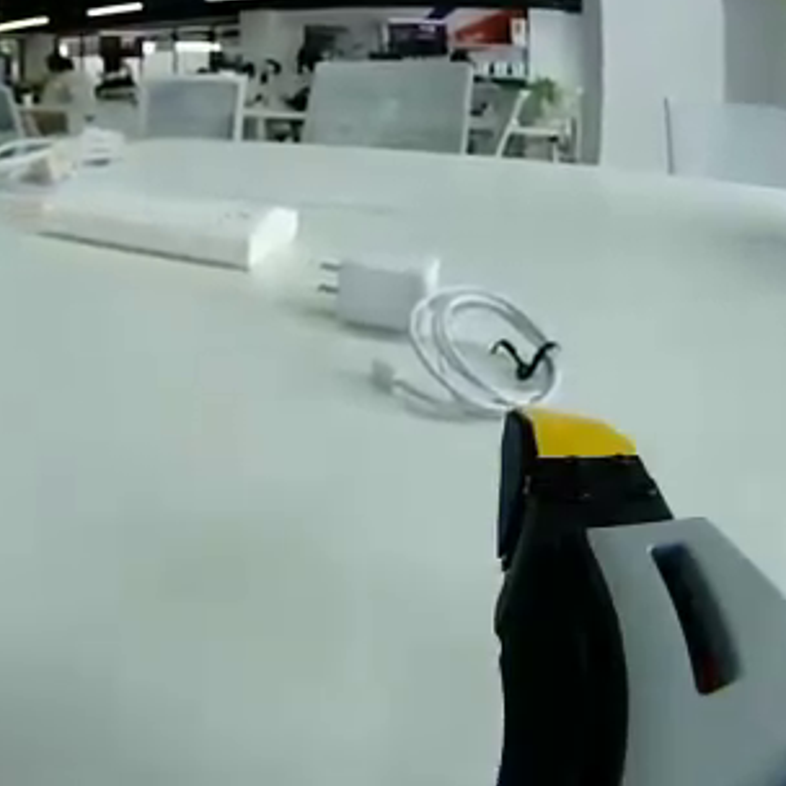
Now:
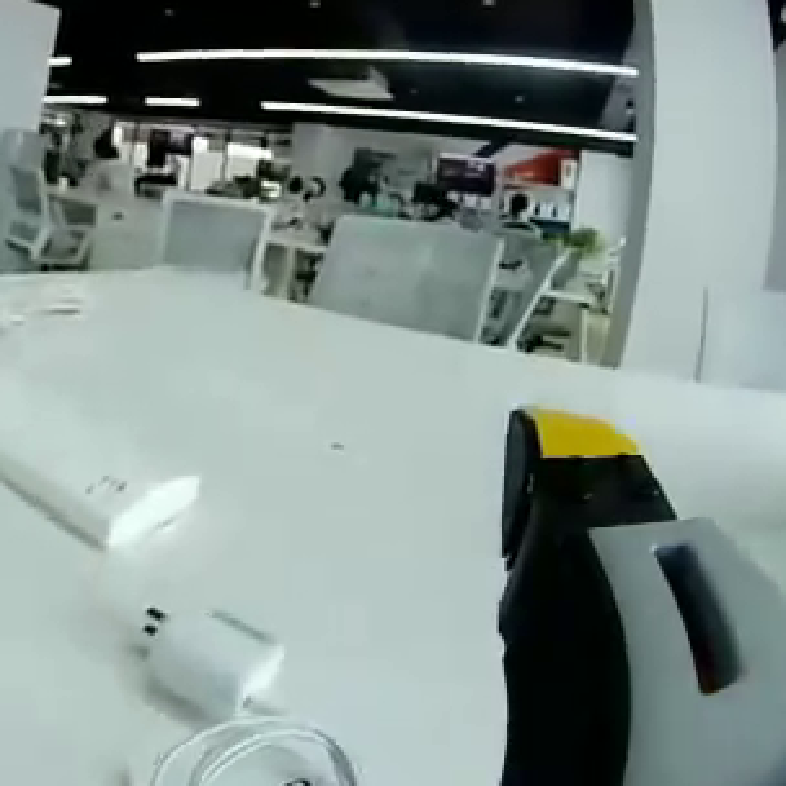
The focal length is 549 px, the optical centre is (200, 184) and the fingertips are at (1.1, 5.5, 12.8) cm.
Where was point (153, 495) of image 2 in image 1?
[271, 218]
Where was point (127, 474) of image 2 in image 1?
[245, 209]
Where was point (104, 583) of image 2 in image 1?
[258, 289]
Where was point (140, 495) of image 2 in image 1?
[262, 219]
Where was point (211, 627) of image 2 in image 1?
[381, 254]
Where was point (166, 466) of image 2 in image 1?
[269, 206]
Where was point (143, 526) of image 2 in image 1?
[269, 247]
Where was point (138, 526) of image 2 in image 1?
[266, 247]
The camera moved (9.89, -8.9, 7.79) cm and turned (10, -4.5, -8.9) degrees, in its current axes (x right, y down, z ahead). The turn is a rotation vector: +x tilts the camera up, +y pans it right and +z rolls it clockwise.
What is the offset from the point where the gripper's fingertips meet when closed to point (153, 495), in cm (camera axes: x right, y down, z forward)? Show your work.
In image 1: (271, 218)
Lens distortion: too large to triangulate
Depth by eye ≈ 29.7 cm
Right of the camera ≈ -2.8 cm
Down from the camera ≈ 19.1 cm
Offset = (right, down, depth) − fingertips = (-2.8, 19.1, 29.7) − (1.1, 5.5, 12.8) = (-3.9, 13.6, 16.9) cm
Would closing now pinch that exact spot? no
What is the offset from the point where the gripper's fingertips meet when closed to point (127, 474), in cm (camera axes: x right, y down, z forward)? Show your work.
In image 1: (245, 209)
Lens distortion: too large to triangulate
Depth by eye ≈ 31.2 cm
Right of the camera ≈ -4.6 cm
Down from the camera ≈ 18.5 cm
Offset = (right, down, depth) − fingertips = (-4.6, 18.5, 31.2) − (1.1, 5.5, 12.8) = (-5.7, 13.0, 18.4) cm
Would closing now pinch that exact spot? no
